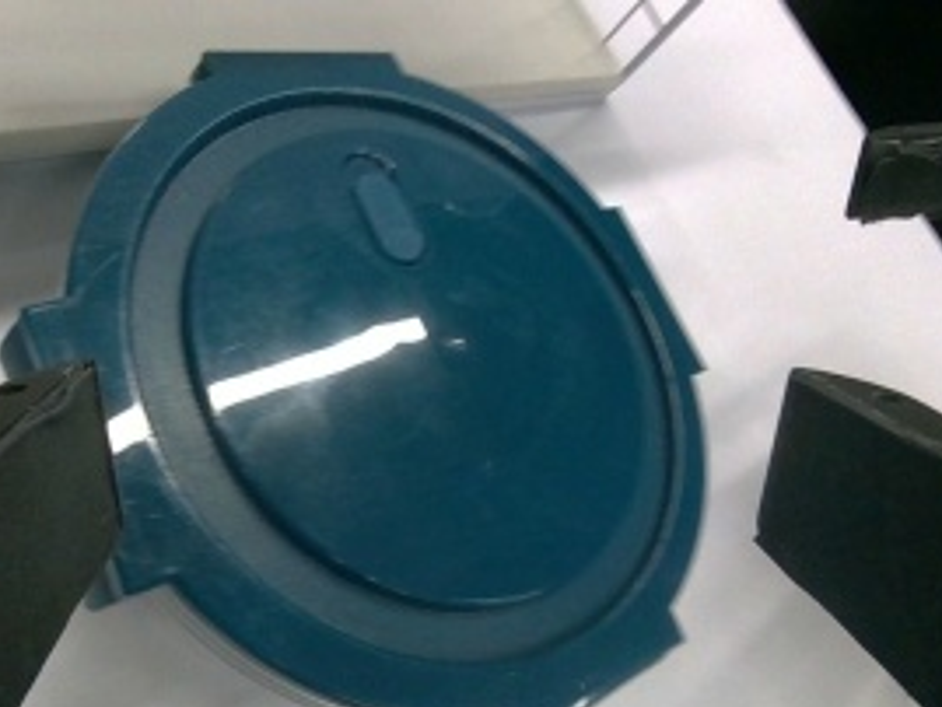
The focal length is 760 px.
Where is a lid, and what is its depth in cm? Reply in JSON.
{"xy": [418, 369], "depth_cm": 15.2}
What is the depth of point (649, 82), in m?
0.371
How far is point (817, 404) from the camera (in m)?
0.087
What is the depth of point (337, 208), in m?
0.157
